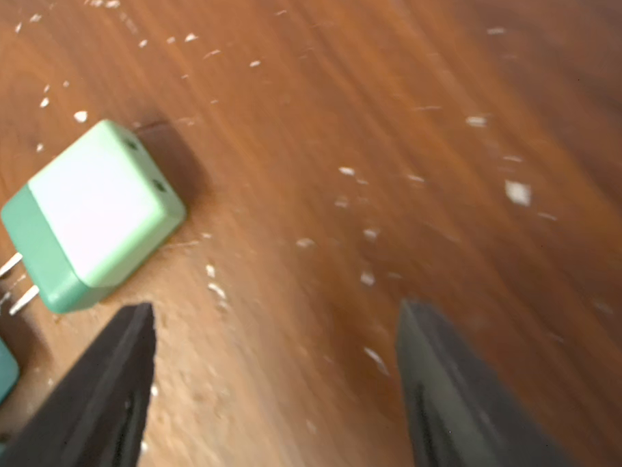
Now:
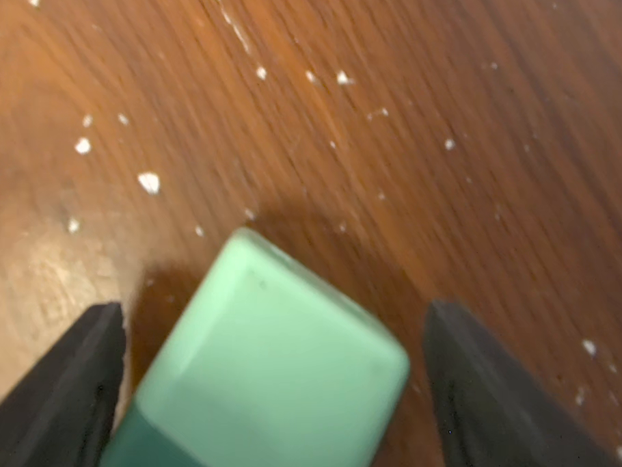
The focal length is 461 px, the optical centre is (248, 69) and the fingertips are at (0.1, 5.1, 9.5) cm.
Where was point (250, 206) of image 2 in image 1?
[137, 120]
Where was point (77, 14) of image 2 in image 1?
[41, 30]
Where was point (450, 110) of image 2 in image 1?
[254, 43]
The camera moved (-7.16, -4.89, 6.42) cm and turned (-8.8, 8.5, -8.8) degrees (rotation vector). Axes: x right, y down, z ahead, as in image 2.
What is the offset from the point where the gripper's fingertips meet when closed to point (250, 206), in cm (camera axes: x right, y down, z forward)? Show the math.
Match in image 1: (137, 120)
Lens distortion: small
Corrected for the turn = (137, 120) rotated by (8.8, -8.5, 8.8) degrees = (61, 26)
Shift in x = 61 - 250 = -189 px
Pixels from centre = 61 - 248 = -187 px
Depth = (focal length * move right - pixels from centre * move ahead) / shift = (461 * (-7.16) - (-187) * 6.42) / (-189) = (-3300.76 - (-1200.54)) / (-189) = -2100.22 / (-189) = 11.1 cm
Right of the camera ≈ 0.0 cm
Down from the camera ≈ 3.1 cm
Offset = (right, down, depth) - fingertips = (0.0, 3.1, 11.1) - (0.1, 5.1, 9.5) = (-0.1, -2.0, 1.6) cm
Between the fingers? no
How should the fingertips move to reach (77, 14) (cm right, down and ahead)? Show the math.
Match in image 1: (41, 30)
Lens distortion: small
Corrected for the turn = (41, 30) rotated by (8.8, -8.5, 8.8) degrees = (-41, -90)
Shift in x = -41 - 77 = -118 px
Pixels from centre = -41 - 248 = -289 px
Depth = (focal length * move right - pixels from centre * move ahead) / shift = (461 * (-7.16) - (-289) * 6.42) / (-118) = (-3300.76 - (-1855.38)) / (-118) = -1445.38 / (-118) = 12.2 cm
Right of the camera = (x - centre x) * depth / focal length = (77 - 248) * 12.2 / 461 = -4.5 cm
Down from the camera = (y - centre y) * depth / focal length = (14 - 69) * 12.2 / 461 = -1.5 cm
Offset = (right, down, depth) - fingertips = (-4.5, -1.5, 12.2) - (0.1, 5.1, 9.5) = (-4.6, -6.6, 2.7) cm
Between the fingers? no
